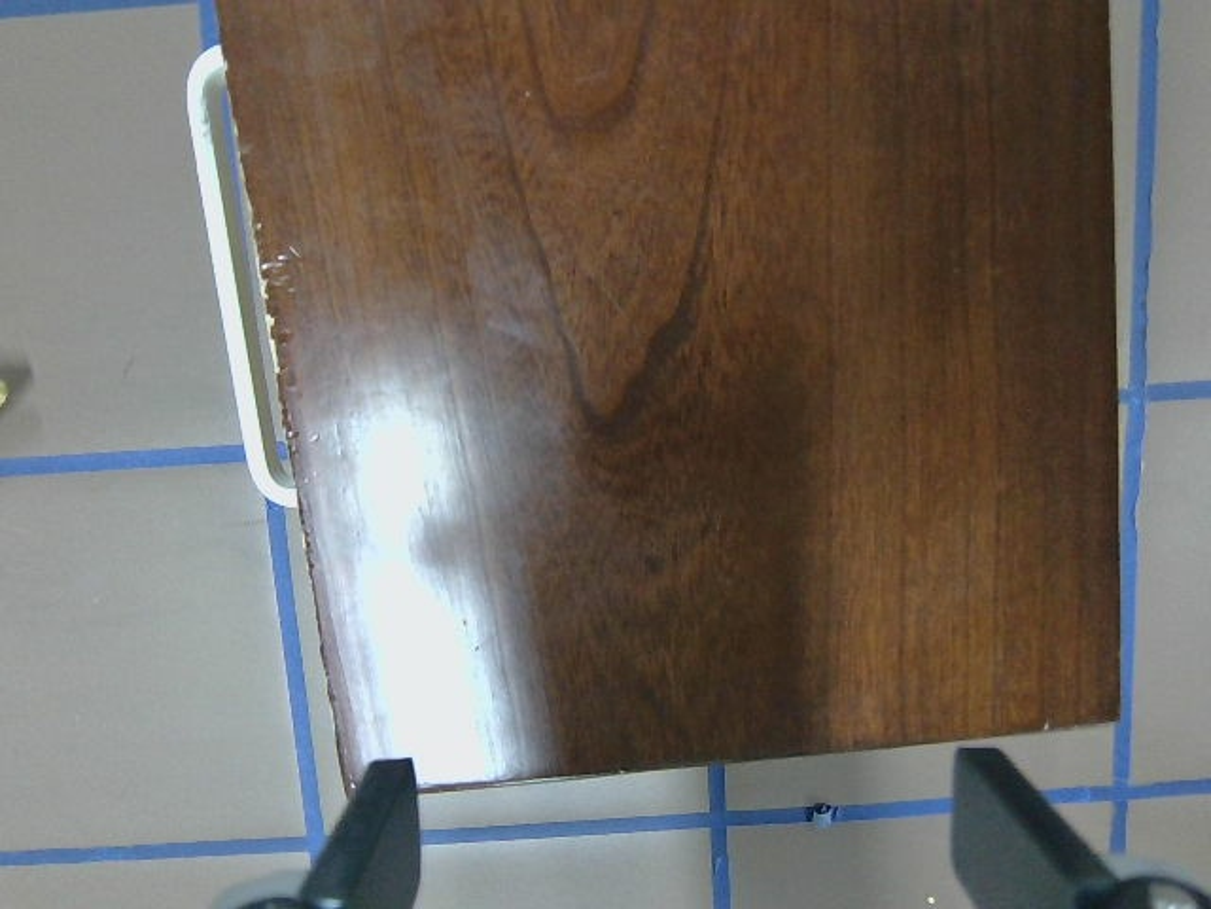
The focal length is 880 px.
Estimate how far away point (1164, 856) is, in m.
0.54
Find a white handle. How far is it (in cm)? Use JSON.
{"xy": [209, 76], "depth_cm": 30.9}
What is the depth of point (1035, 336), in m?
0.27
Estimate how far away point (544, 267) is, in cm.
26.5
